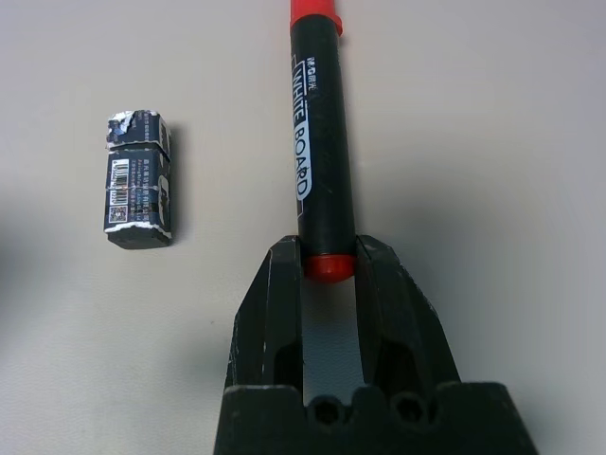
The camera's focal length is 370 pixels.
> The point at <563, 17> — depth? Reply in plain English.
In camera coordinates, the point at <563, 17> has a depth of 169 millimetres.
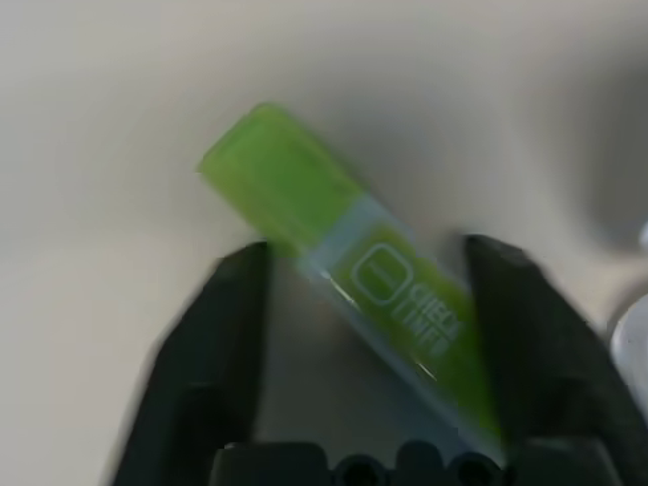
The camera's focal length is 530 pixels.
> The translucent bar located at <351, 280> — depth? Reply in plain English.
In camera coordinates, the translucent bar located at <351, 280> has a depth of 119 millimetres.
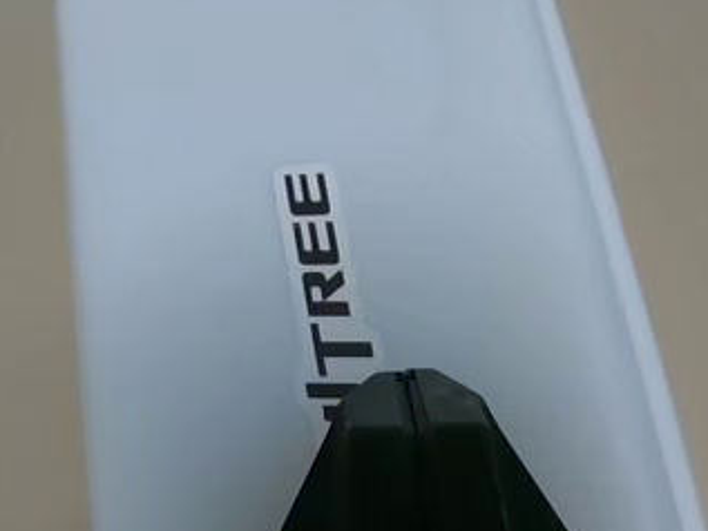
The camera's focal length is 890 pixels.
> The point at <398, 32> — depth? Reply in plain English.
In camera coordinates, the point at <398, 32> has a depth of 154 millimetres.
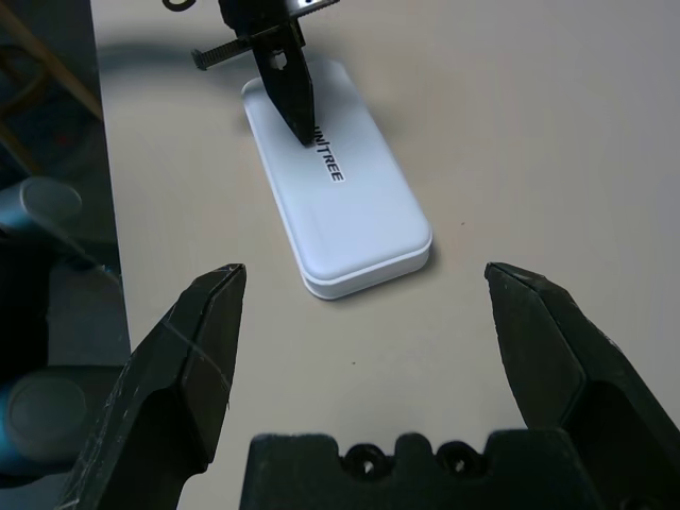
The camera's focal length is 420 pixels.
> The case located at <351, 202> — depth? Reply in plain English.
In camera coordinates, the case located at <351, 202> has a depth of 281 millimetres.
